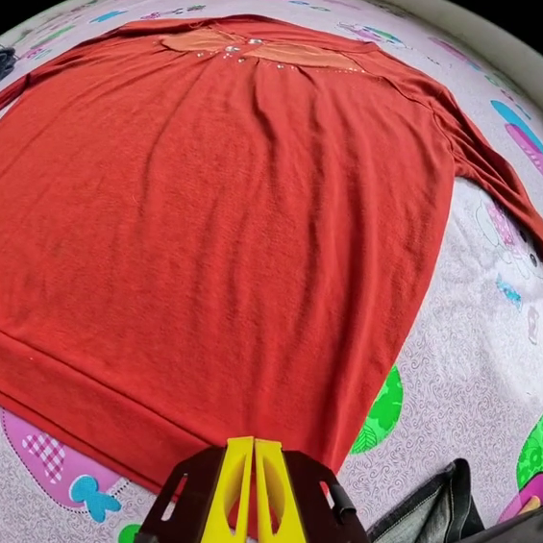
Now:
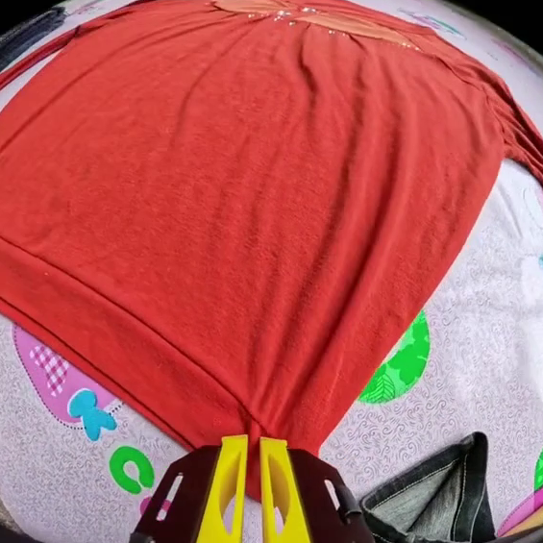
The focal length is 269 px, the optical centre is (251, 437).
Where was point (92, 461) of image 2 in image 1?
[101, 541]
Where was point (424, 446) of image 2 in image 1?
[409, 480]
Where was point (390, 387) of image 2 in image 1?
[372, 436]
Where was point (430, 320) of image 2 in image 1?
[400, 367]
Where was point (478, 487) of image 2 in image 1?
[465, 505]
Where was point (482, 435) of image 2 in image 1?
[463, 460]
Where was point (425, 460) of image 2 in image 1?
[413, 493]
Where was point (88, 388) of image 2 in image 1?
[89, 474]
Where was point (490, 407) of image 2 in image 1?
[465, 431]
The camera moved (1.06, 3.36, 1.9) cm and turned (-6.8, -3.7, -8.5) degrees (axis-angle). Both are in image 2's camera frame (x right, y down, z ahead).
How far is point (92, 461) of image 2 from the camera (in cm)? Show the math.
In image 1: (101, 541)
Lens distortion: too large to triangulate
Depth ≈ 27.2 cm
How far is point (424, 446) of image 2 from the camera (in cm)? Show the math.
In image 1: (409, 480)
Lens distortion: too large to triangulate
Depth ≈ 23.9 cm
